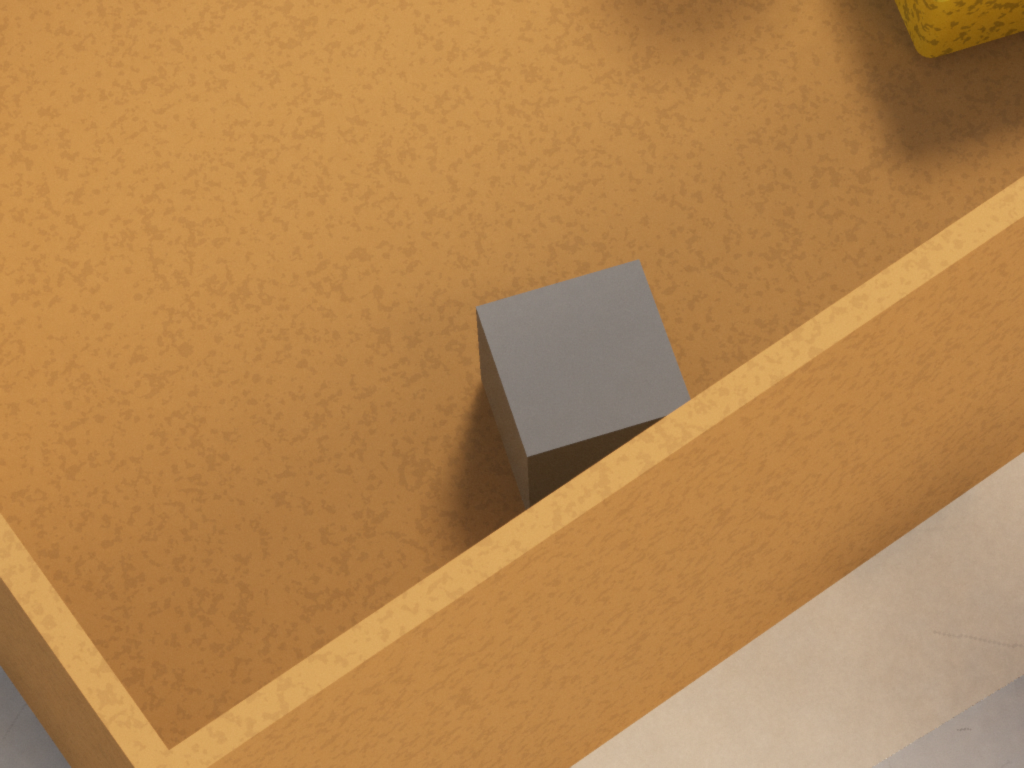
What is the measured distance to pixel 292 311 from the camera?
686 mm

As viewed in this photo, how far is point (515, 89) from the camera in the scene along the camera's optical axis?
70.6 cm

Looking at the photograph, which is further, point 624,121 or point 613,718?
point 624,121

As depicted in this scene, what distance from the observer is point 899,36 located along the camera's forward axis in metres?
0.71

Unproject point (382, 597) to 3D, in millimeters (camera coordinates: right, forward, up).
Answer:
(-25, 661, -41)

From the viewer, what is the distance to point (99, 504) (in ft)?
2.20

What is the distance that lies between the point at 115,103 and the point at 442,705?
18.9 centimetres

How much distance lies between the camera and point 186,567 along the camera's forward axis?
664 mm

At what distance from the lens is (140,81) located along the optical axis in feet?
2.33

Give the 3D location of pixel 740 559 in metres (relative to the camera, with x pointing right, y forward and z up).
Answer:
(0.041, 0.612, -0.031)

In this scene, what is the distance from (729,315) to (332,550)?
0.303 ft

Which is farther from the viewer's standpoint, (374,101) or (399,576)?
(374,101)

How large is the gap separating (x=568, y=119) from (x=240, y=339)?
3.22 inches

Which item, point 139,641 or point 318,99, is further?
point 318,99

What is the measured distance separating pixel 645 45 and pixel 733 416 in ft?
0.58

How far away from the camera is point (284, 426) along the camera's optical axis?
67.6 cm

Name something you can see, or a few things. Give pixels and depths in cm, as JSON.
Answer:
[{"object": "block", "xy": [575, 373], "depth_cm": 64.4}]

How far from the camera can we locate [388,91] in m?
0.71
